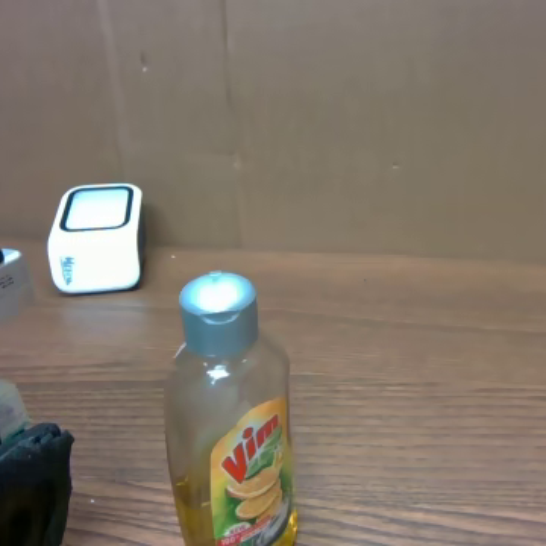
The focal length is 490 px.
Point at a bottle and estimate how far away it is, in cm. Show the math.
Pixel: (228, 392)
Endpoints: (166, 413), (287, 406)
Size in pixels = √((287 − 166)² + (413 − 406)²) = 121 px
Physical size ≈ 5.3 cm
Depth = focal length × physical size ÷ size in pixels = 490 × 5.3 ÷ 121 = 21.5 cm
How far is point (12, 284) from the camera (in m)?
0.21
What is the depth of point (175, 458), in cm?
22.0
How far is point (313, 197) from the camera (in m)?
0.61
